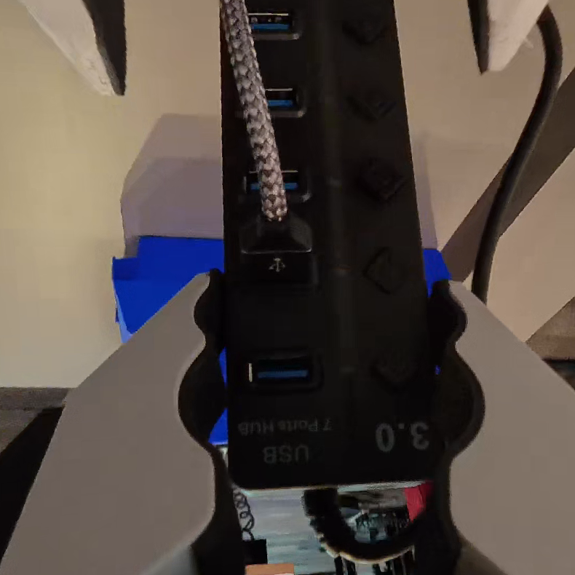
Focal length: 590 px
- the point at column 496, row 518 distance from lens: 0.070 metres
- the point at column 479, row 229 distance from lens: 0.522 metres
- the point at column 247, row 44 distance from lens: 0.123 metres
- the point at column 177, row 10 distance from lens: 0.351 metres
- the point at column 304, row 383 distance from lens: 0.120 metres
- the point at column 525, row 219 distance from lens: 0.516 metres
